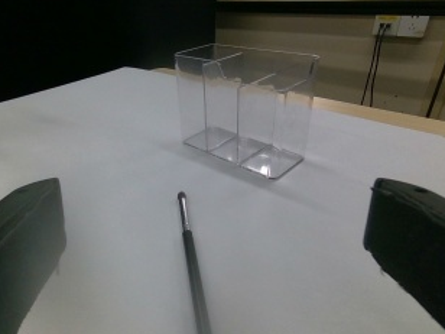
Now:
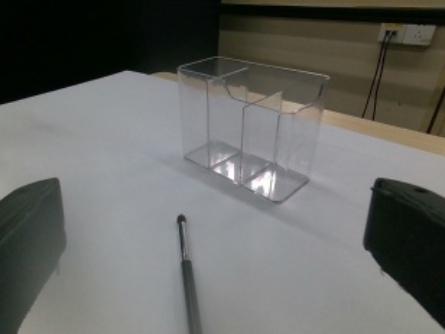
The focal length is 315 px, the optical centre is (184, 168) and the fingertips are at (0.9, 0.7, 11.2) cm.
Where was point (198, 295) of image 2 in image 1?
[200, 263]
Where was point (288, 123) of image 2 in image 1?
[281, 102]
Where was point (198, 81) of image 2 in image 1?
[194, 66]
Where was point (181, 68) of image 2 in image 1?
[177, 55]
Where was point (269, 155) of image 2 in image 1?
[264, 137]
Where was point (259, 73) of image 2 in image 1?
[253, 58]
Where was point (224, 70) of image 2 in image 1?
[220, 55]
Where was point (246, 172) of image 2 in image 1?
[243, 154]
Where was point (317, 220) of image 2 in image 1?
[312, 194]
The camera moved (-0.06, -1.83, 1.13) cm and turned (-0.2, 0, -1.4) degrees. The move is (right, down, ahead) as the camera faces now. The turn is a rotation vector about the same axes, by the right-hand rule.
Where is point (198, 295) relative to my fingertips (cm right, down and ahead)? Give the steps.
Match in image 1: (200, 263)
Lens distortion: small
Without the rotation = (200, 263) rotated by (0.2, 0, 1.4) degrees = (198, 262)
Parallax in y = 262 - 295 = -33 px
Pixels from centre = 262 - 168 = 94 px
Depth = (focal length * move down - pixels from centre * move ahead) / parallax = (315 * (-1.83) - 94 * 1.13) / (-33) = (-576.45 - 106.22) / (-33) = -682.67 / (-33) = 20.7 cm
Right of the camera = (x - centre x) * depth / focal length = (198 - 184) * 20.7 / 315 = 0.9 cm
Down from the camera = (y - centre y) * depth / focal length = (295 - 168) * 20.7 / 315 = 8.3 cm
From the fingertips = (right, down, depth) - fingertips = (0.9, 8.3, 20.7) - (0.9, 0.7, 11.2) = (0.0, 7.6, 9.5) cm
Would closing now pinch that exact spot? no
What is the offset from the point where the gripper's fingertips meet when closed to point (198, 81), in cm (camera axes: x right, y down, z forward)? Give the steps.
Match in image 1: (194, 66)
Lens distortion: small
Without the rotation = (194, 66) rotated by (0.2, 0, 1.4) degrees = (197, 65)
Parallax in y = 65 - 81 = -16 px
Pixels from centre = 65 - 168 = -103 px
Depth = (focal length * move down - pixels from centre * move ahead) / parallax = (315 * (-1.83) - (-103) * 1.13) / (-16) = (-576.45 - (-116.39)) / (-16) = -460.06 / (-16) = 28.8 cm
Right of the camera = (x - centre x) * depth / focal length = (198 - 184) * 28.8 / 315 = 1.3 cm
Down from the camera = (y - centre y) * depth / focal length = (81 - 168) * 28.8 / 315 = -8.0 cm
From the fingertips = (right, down, depth) - fingertips = (1.3, -8.0, 28.8) - (0.9, 0.7, 11.2) = (0.4, -8.7, 17.6) cm
Would closing now pinch that exact spot? no
